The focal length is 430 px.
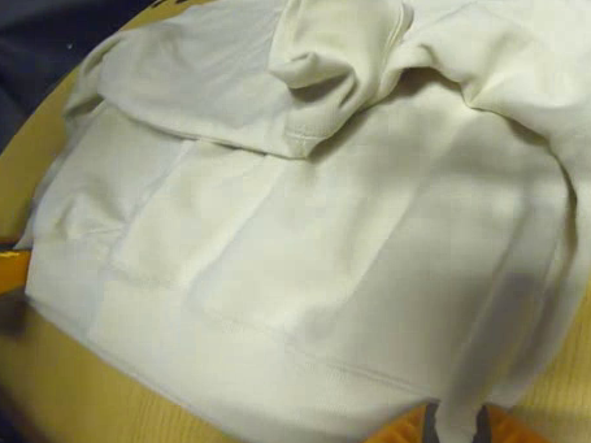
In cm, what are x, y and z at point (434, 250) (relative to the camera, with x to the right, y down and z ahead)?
(5.8, 1.4, 16.7)

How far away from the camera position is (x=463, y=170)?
0.612ft

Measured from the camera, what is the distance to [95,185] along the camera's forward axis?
0.972 feet

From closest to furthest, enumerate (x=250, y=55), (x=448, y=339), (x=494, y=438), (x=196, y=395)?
1. (x=494, y=438)
2. (x=448, y=339)
3. (x=196, y=395)
4. (x=250, y=55)

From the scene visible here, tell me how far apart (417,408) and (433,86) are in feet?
0.642

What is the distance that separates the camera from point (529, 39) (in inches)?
8.12

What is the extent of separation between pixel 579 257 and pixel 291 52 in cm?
17.1

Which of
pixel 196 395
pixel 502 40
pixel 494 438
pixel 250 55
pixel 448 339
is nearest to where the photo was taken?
pixel 494 438

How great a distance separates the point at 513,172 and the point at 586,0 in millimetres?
207

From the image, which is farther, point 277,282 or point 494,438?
point 277,282

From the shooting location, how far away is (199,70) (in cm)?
35.6

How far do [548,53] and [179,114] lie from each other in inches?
10.18

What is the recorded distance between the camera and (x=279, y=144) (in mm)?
236

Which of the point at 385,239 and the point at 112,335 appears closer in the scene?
the point at 385,239

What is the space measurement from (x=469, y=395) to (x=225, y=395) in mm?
102

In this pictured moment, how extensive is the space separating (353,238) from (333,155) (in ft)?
0.196

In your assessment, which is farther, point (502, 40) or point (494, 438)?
point (502, 40)

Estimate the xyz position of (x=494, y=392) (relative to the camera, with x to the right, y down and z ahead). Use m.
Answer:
(0.067, 0.072, 0.127)

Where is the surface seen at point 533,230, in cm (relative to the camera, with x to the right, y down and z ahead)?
(9.7, 0.4, 15.2)

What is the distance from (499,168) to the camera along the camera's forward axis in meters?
0.179

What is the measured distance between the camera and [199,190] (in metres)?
0.245

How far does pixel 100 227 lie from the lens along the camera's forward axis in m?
0.270

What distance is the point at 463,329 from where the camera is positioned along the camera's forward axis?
143mm
